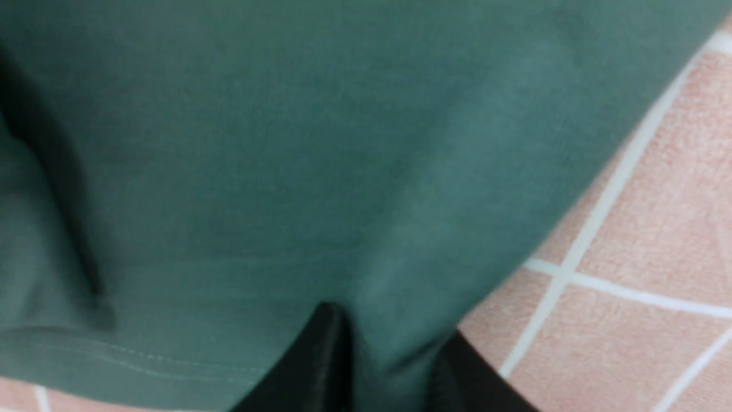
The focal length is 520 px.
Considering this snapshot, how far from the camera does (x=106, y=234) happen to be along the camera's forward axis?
9.7 cm

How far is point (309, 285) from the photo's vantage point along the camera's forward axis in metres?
0.101

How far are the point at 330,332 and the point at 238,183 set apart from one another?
33 millimetres

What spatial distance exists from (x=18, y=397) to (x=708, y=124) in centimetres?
16.5

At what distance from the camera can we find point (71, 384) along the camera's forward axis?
125 mm

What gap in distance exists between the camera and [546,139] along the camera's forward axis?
8.0cm

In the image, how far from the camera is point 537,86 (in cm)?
7.6

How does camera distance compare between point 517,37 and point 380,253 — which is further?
point 380,253

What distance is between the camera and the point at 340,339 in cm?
10.0

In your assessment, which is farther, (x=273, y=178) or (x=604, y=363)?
(x=604, y=363)

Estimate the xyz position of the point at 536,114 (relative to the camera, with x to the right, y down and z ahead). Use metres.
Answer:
(0.025, -0.015, 0.078)

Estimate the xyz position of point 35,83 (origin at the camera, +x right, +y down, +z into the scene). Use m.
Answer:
(-0.052, -0.020, 0.081)

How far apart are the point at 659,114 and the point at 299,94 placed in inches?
2.15

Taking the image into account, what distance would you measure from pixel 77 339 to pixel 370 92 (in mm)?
88

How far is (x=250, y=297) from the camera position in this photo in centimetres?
10.3

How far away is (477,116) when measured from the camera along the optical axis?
0.259ft

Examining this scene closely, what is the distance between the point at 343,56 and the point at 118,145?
4.1 cm

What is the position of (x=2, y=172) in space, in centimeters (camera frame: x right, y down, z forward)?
(-6.1, -0.7, 8.7)

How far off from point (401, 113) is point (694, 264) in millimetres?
60

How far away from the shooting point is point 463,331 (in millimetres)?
106
